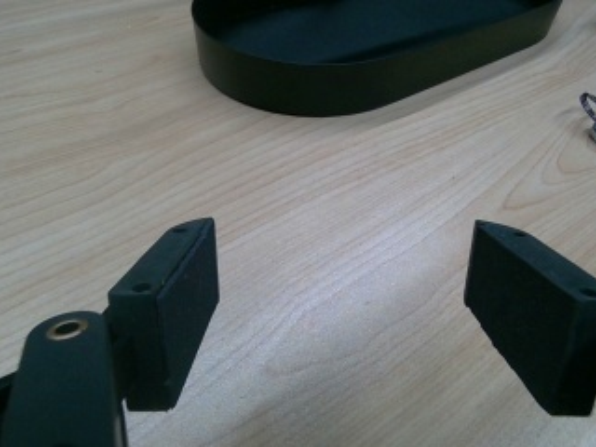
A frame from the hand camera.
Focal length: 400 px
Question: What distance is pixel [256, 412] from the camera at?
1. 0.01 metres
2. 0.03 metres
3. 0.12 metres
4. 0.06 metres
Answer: 3.

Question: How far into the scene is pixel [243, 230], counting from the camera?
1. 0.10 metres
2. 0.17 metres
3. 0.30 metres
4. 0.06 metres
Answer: 2.

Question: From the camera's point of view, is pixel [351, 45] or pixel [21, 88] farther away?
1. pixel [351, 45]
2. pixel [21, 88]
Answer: 1.

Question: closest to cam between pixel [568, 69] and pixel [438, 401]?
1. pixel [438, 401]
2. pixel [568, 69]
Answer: 1.

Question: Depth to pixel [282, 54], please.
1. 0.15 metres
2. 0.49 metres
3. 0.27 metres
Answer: 3.

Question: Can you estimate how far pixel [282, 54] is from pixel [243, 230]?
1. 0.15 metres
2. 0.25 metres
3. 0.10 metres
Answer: 1.

